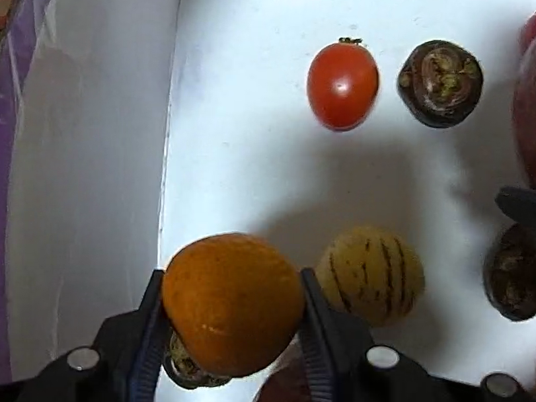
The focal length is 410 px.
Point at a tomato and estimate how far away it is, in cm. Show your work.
Position in the image: (344, 76)
Edges: (306, 84), (378, 84)
Size in pixels = 378 − 306 = 72 px
True size ≈ 3.3 cm
Distance from the camera = focal length × true size ÷ size in pixels = 410 × 3.3 ÷ 72 = 18.8 cm
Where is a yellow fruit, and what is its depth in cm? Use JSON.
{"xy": [370, 273], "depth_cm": 14.3}
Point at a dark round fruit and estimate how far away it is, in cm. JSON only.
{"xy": [440, 79], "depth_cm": 16.4}
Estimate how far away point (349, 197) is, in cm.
18.9
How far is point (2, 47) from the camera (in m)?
0.106
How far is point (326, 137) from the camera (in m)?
0.197
